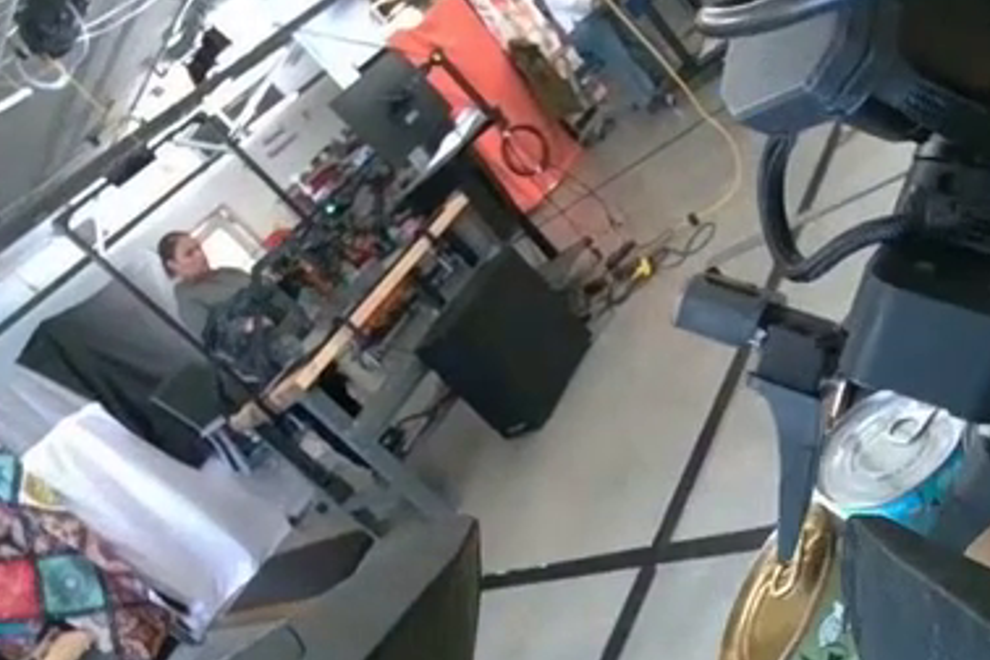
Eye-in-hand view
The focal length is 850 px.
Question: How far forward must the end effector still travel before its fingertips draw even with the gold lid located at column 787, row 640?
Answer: 191 millimetres

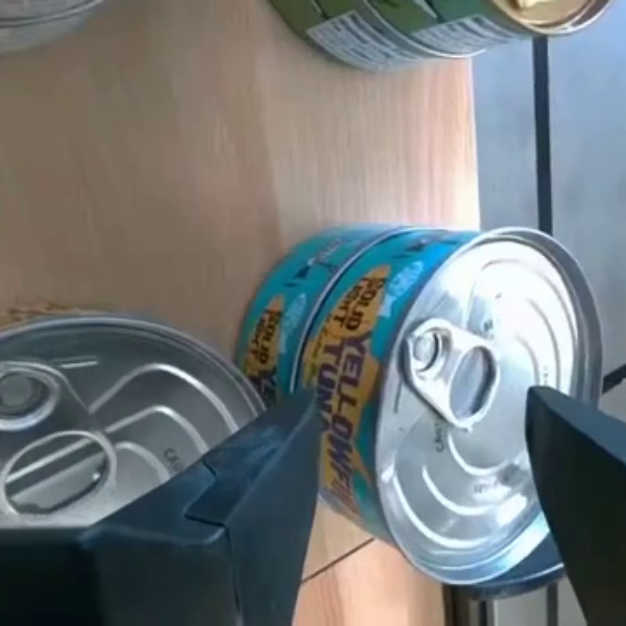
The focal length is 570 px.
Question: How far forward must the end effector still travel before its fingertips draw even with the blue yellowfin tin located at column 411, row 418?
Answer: 8 millimetres

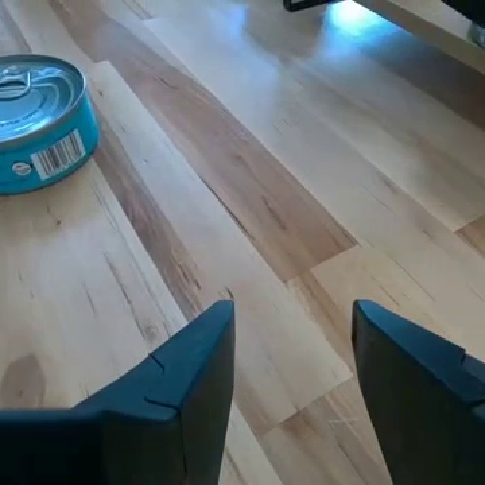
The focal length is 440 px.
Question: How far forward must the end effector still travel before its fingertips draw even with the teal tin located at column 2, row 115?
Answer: 125 millimetres

